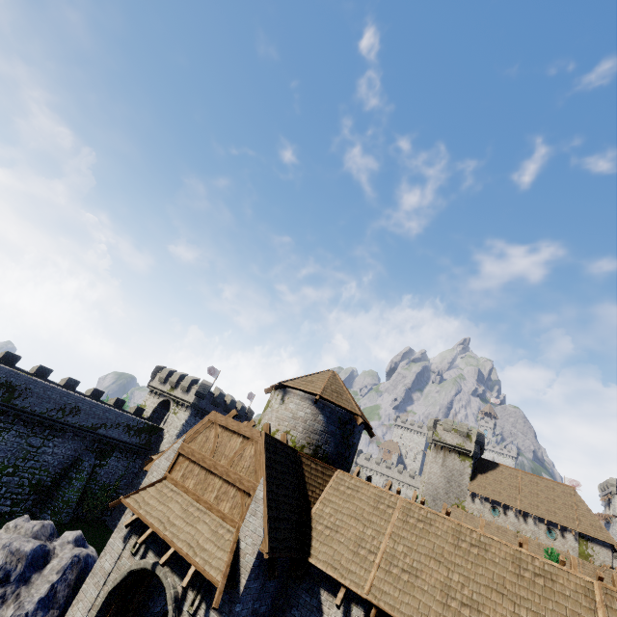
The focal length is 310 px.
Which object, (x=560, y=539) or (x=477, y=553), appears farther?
(x=560, y=539)

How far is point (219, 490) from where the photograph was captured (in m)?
11.5

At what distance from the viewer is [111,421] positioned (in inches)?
1291

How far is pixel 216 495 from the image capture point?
1141 cm

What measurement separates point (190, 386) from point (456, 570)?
35631mm

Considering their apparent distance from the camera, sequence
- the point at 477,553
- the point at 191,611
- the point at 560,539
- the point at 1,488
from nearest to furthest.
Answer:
the point at 191,611, the point at 477,553, the point at 1,488, the point at 560,539

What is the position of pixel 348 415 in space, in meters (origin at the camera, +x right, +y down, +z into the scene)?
(2.07, 5.50, 15.94)

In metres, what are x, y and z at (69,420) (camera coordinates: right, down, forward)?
(-22.91, 10.79, 29.62)

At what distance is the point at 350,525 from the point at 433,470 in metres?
42.6

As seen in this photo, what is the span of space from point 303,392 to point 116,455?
29960mm

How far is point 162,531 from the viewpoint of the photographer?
34.9 feet

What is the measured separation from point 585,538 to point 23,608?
2097 inches

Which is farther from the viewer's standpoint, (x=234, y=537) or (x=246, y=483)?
(x=246, y=483)

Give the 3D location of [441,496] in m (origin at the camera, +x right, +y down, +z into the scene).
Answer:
(19.35, 27.37, 45.03)

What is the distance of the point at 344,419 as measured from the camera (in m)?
15.8

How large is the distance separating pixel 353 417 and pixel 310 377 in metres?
3.27

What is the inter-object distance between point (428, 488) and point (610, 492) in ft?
200

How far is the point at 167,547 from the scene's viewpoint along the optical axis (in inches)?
433

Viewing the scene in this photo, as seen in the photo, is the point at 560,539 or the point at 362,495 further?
the point at 560,539

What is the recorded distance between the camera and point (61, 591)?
1172 centimetres

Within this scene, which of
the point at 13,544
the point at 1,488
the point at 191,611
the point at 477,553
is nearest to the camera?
the point at 191,611

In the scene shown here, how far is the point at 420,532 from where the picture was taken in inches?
450

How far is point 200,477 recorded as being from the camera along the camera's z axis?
1210cm
